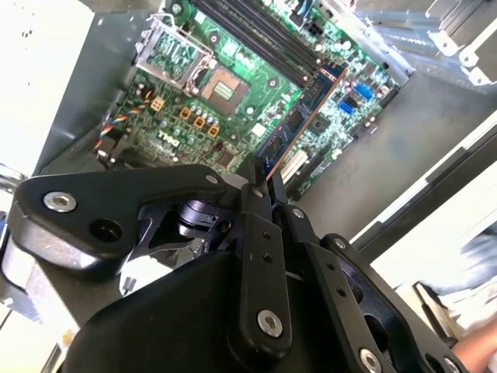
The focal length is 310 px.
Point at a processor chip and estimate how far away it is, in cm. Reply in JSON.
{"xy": [225, 89], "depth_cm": 33.5}
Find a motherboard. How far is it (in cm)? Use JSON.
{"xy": [227, 66], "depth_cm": 32.4}
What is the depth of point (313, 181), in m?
0.396
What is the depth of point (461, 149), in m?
0.210
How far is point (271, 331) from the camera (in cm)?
6.1
